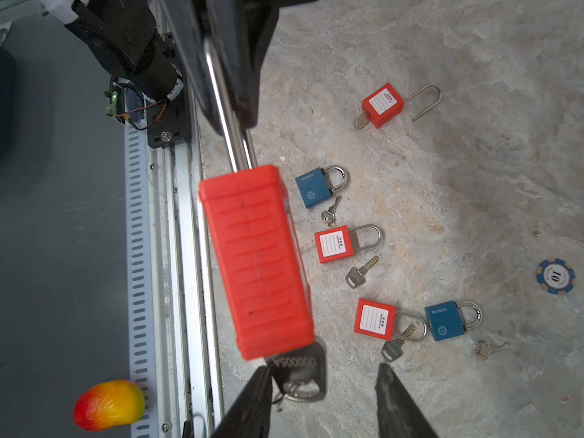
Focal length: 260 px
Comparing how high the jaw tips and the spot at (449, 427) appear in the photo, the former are higher.
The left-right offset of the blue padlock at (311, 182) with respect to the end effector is 0.004 m to the left.
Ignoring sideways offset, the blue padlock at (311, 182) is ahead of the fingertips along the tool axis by 0.291 m.
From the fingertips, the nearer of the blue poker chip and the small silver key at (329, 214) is the small silver key.
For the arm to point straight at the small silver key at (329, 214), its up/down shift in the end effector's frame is 0.056 m down.
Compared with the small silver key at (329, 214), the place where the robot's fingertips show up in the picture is lower.
